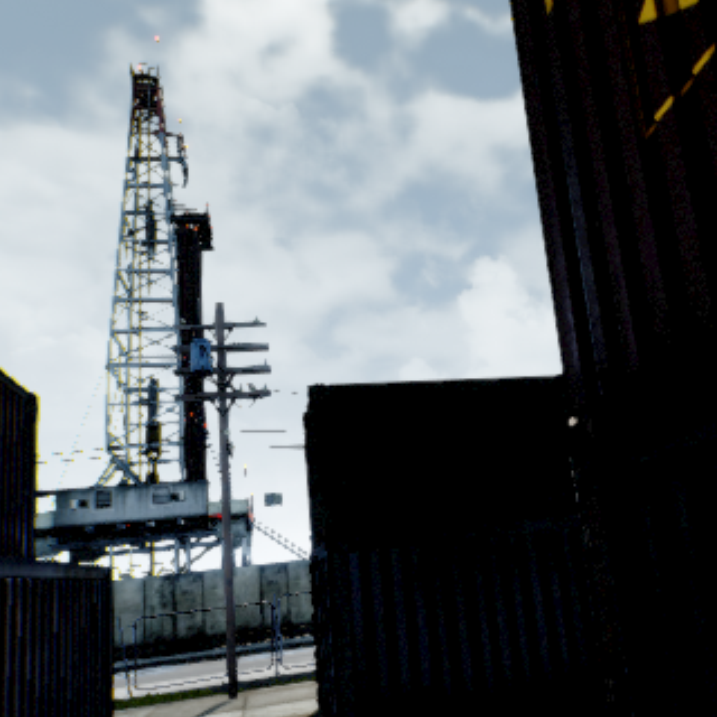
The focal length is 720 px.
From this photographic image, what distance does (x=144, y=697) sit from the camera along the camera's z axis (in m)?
19.1

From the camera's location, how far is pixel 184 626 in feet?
108

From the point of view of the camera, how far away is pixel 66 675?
8493 millimetres

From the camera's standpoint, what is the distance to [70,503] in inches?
1474

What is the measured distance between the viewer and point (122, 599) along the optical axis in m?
33.0

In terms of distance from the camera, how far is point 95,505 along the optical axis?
37504mm

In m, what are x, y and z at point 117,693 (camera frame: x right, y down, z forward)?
(-6.63, 9.53, 21.11)

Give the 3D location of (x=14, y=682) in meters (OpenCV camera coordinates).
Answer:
(-3.01, 2.92, 6.85)

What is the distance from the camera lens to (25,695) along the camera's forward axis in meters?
7.11

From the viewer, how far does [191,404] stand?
4470 centimetres

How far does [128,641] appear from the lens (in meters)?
32.5

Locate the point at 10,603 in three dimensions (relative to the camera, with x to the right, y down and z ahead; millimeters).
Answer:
(-3028, 2212, 6855)
